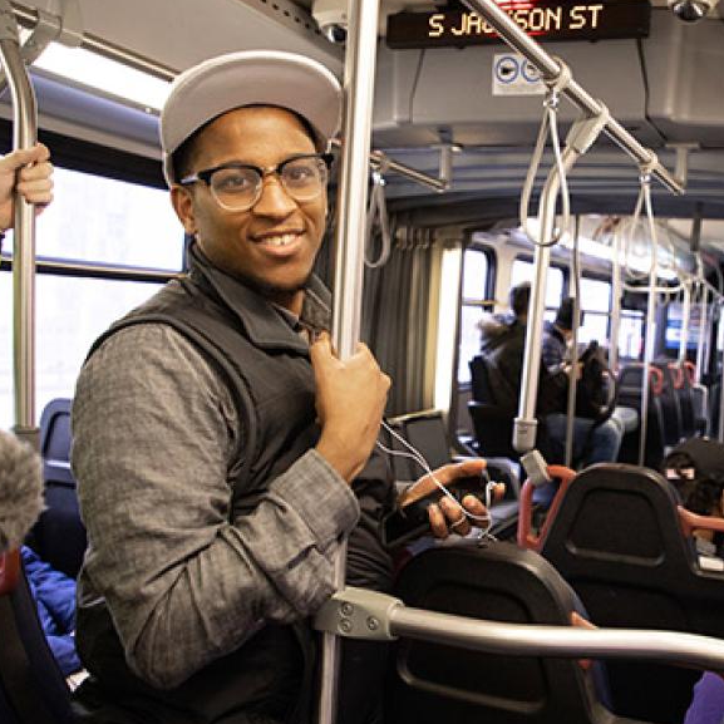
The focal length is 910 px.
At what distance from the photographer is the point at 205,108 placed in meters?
1.15

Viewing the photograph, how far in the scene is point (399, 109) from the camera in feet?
11.8

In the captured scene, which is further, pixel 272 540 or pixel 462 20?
pixel 462 20

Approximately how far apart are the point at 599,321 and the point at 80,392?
10419mm

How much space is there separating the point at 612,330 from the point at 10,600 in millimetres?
4984

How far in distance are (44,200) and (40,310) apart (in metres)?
2.35

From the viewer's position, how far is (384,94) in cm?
365

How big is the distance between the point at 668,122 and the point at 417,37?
0.95m

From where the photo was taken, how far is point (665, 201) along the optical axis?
4.86 meters

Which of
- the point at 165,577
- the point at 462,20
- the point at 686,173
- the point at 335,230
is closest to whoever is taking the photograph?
the point at 165,577

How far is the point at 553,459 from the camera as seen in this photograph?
19.6ft

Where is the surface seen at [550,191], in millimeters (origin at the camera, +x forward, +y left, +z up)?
(2486, -512, 464)

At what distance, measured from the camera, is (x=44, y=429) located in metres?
3.76

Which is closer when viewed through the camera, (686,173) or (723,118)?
(723,118)

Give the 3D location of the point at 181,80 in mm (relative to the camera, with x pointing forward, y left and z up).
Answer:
(1143, 224, 349)

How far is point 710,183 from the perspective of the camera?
4041mm

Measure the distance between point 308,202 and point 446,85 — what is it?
2488 millimetres

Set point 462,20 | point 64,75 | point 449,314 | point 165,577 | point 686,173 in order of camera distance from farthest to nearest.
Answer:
point 449,314 → point 686,173 → point 462,20 → point 64,75 → point 165,577

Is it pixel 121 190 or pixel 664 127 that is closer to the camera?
pixel 664 127

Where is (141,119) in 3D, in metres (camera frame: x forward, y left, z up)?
(3.68, 0.88, 0.97)

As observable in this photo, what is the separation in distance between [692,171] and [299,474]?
11.1 feet

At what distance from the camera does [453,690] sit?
1.34 metres

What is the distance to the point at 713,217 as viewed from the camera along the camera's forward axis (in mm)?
4814
